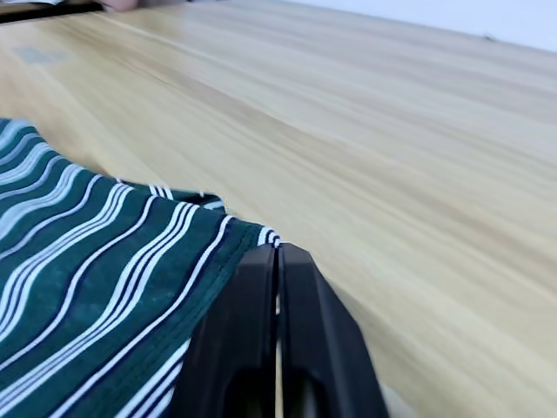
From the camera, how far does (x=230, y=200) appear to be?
177 millimetres

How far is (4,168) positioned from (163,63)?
26.9 centimetres

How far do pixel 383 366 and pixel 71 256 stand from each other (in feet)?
0.51

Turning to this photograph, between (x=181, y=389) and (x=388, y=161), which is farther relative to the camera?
(x=388, y=161)

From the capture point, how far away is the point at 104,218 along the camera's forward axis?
0.15 meters

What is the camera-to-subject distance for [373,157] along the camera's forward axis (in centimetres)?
21.3

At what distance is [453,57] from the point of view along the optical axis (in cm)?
39.6

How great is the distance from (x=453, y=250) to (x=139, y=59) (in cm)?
45.4

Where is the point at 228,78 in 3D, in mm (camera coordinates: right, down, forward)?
(-62, -183, 330)

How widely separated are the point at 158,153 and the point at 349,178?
153 mm

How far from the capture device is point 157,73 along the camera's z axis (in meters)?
0.34

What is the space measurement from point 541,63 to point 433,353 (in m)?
0.53

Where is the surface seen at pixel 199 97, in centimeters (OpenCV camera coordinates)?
(-8.7, -14.2, 29.4)

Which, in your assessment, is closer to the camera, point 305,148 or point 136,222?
point 136,222

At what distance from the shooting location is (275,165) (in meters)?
0.21

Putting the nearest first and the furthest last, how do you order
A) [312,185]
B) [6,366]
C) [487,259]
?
[6,366] < [487,259] < [312,185]

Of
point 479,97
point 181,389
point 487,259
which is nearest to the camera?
point 181,389

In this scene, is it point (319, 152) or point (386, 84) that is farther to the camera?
point (386, 84)

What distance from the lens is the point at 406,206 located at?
17.3 centimetres

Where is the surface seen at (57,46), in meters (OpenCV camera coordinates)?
(-0.362, -0.293, 0.425)

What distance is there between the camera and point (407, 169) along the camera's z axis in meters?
0.20

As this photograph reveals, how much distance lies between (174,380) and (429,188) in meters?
0.19

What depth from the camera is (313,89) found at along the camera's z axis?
1.012 feet
